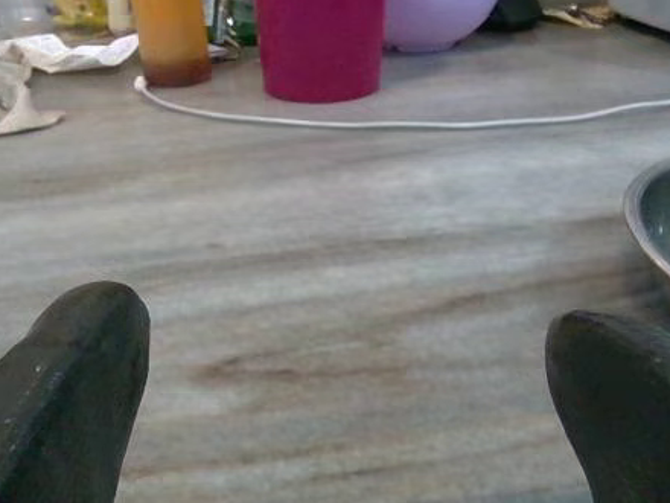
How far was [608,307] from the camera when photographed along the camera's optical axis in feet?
0.706

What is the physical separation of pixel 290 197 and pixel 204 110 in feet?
0.463

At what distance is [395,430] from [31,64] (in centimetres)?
46.1

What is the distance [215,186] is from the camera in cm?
30.5

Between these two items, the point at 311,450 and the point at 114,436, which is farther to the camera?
the point at 311,450

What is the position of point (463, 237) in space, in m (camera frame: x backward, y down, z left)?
(-0.260, -0.006, -0.053)

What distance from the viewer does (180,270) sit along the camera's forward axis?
241 millimetres

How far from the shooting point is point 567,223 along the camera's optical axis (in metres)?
0.267

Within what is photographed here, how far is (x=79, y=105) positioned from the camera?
41.7 centimetres

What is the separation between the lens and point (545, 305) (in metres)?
0.218

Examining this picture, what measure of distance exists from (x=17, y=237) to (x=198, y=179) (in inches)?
3.50

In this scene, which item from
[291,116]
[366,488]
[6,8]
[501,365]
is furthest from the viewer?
[6,8]

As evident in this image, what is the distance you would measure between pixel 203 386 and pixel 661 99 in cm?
35.9

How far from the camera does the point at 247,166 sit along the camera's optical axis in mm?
325

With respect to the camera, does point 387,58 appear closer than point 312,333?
No

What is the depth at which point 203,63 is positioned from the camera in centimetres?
45.1

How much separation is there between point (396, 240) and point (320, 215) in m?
0.039

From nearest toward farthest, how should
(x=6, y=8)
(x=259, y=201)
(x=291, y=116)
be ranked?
(x=259, y=201) → (x=291, y=116) → (x=6, y=8)

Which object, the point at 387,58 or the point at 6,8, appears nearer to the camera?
the point at 387,58

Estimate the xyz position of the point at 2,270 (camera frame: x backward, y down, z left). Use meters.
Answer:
(-0.243, 0.008, 0.133)

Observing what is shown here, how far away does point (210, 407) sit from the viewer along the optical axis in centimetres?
17.8

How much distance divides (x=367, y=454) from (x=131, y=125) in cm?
29.0

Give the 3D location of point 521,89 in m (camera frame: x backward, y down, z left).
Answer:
(-0.428, -0.109, -0.125)
